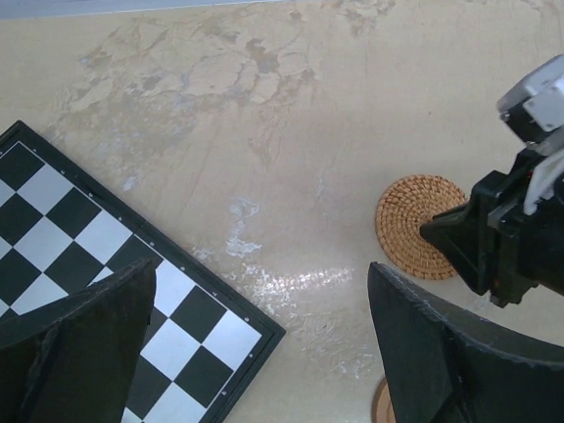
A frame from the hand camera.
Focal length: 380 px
When you look at this picture and think about how far things are from the camera, which would you say is nearer, the point at (446,41) or the chessboard at (51,234)?
the chessboard at (51,234)

When you look at this picture and think about how far things are from the camera, which would you say is nearer, the point at (82,406) or the point at (299,279)?
the point at (82,406)

When you look at this picture and think about how far things are from the camera, which would you say is nearer, the point at (157,415) or the point at (280,145)?
the point at (157,415)

The point at (263,148) is how far from the camera? No need to be exact.
~39 centimeters

please estimate depth for the point at (117,161)
No need to be exact.
~37 centimeters

In the actual world, the point at (280,145) is how far from the chessboard at (51,234)? No need to be exact.
~23 centimeters

